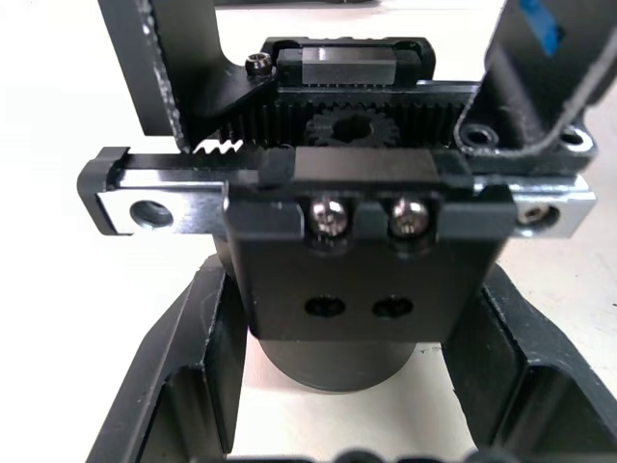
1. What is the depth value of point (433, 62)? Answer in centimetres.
Roughly 7.0 centimetres from the viewpoint.
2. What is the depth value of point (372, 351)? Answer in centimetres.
Roughly 8.0 centimetres from the viewpoint.
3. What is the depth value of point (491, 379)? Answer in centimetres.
Roughly 6.5 centimetres from the viewpoint.
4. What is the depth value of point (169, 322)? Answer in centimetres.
Roughly 6.6 centimetres from the viewpoint.
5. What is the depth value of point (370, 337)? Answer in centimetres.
Roughly 6.6 centimetres from the viewpoint.
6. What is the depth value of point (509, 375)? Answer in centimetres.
Roughly 6.0 centimetres from the viewpoint.
